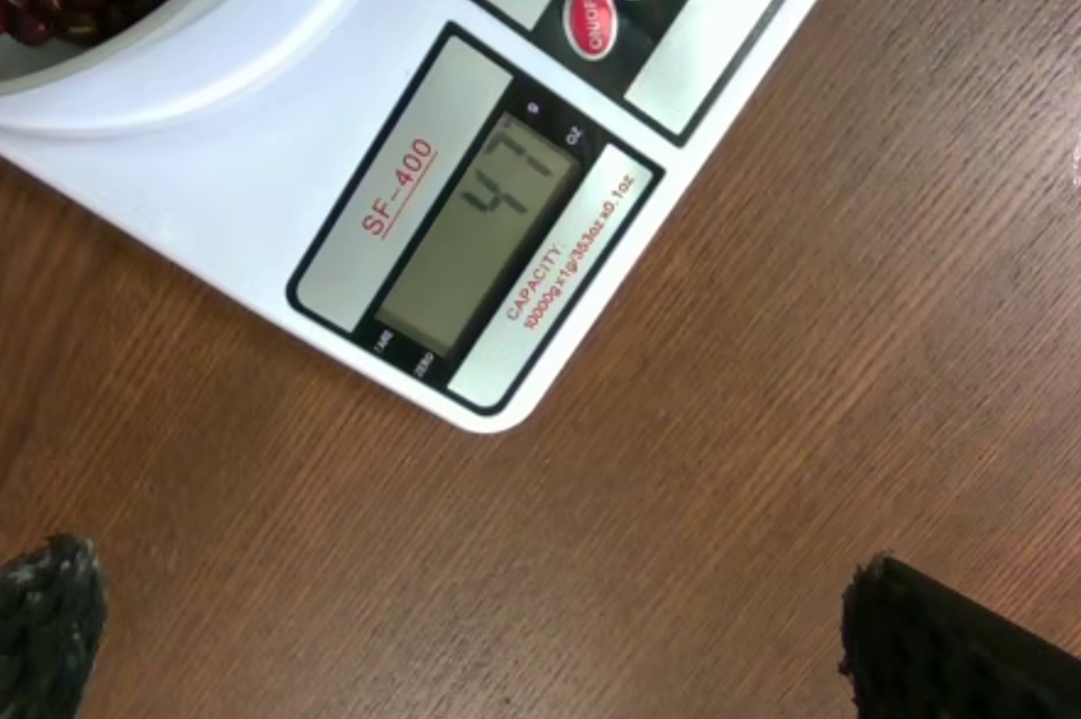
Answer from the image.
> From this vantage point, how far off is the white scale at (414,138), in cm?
16.5 centimeters
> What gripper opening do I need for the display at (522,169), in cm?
1.9 centimeters
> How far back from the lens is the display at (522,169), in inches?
6.7 inches
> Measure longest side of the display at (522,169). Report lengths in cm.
5.2 centimeters
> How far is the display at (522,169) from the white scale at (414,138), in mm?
24 millimeters
